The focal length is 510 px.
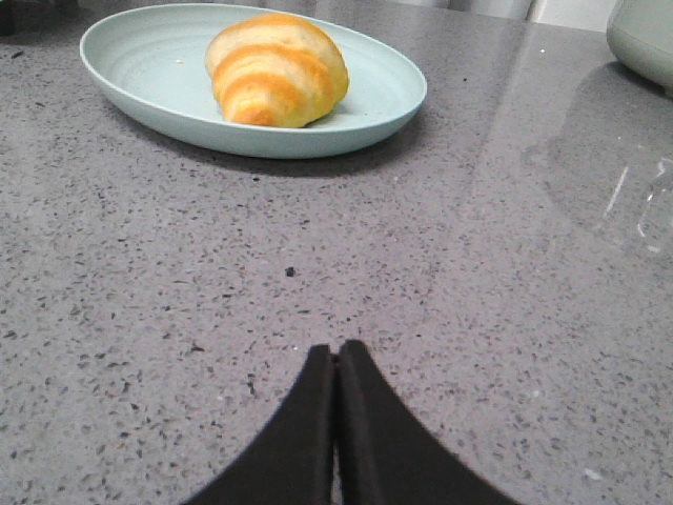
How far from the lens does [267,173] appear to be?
0.260 metres

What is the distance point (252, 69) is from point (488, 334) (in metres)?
0.179

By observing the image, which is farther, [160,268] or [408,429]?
[160,268]

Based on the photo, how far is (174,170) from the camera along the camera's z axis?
0.247 m

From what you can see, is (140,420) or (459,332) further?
(459,332)

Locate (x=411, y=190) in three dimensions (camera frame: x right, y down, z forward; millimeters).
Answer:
(37, -26, 267)

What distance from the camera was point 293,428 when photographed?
0.260 feet

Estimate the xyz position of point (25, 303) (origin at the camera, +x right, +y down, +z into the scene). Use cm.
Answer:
(-10.2, 2.0, 16.9)

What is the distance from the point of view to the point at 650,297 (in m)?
0.226

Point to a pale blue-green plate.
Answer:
(158, 100)

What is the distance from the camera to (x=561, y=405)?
0.170 m

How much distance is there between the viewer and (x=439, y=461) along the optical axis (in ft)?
0.228

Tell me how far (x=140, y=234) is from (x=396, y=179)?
0.133 m

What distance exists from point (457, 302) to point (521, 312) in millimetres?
25

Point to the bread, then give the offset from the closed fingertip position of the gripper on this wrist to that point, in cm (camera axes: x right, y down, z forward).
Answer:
(276, 71), offset (-3.5, -12.2, 15.6)

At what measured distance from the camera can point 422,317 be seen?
19.4 cm

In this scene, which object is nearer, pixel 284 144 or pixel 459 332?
pixel 459 332

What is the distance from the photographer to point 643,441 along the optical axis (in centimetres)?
16.4

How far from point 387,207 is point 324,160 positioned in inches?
2.01
